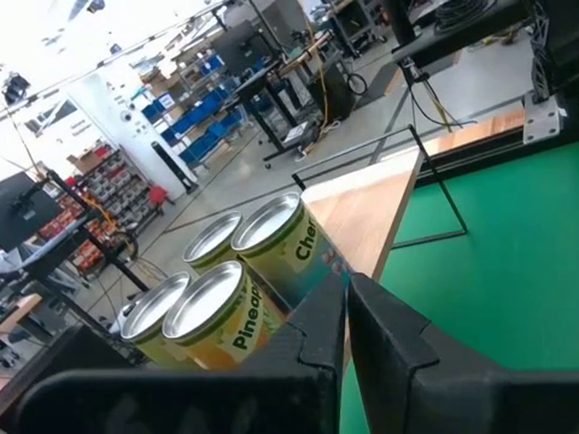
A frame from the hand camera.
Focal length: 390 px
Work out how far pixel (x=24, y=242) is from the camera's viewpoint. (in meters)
2.974
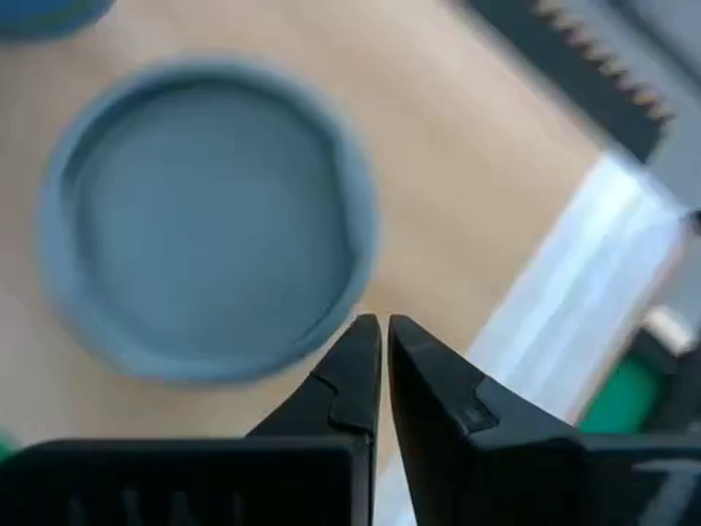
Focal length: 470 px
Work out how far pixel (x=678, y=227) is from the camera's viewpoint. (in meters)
0.188
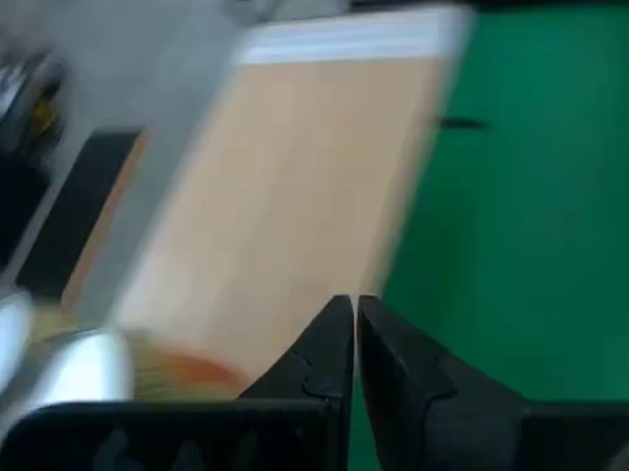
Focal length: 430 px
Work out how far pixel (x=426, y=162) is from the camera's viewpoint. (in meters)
0.425
